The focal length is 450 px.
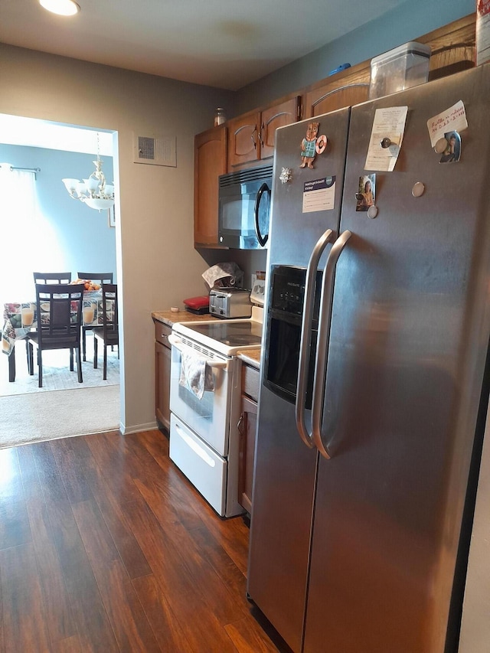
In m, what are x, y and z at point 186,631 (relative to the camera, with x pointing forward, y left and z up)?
(1.64, 0.21, -1.12)

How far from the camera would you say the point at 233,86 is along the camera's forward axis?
3.17 meters

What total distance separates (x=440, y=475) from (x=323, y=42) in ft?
7.66

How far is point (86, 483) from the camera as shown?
2604mm

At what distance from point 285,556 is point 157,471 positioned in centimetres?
141

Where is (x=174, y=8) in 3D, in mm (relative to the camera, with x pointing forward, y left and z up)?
(2090, 331, 1489)

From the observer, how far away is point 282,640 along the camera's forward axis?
1.62m

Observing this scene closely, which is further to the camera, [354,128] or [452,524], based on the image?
[354,128]

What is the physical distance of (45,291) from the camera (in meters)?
4.16

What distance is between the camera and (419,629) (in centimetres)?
106

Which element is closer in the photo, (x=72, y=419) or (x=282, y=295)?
(x=282, y=295)

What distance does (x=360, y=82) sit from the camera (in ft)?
5.89

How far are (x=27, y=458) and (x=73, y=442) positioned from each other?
32 centimetres

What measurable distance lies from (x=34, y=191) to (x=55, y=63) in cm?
387

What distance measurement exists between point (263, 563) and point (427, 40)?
1937 mm

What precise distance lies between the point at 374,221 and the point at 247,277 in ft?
7.14

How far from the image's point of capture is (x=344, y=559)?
1270 mm

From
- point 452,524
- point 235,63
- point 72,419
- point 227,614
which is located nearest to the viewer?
point 452,524

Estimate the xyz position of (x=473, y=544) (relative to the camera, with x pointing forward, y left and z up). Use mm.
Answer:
(994, -508, -485)

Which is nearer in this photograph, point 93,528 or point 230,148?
point 93,528

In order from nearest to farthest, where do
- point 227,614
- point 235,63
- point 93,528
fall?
1. point 227,614
2. point 93,528
3. point 235,63

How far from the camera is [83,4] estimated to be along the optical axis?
6.79ft

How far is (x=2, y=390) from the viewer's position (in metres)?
4.17
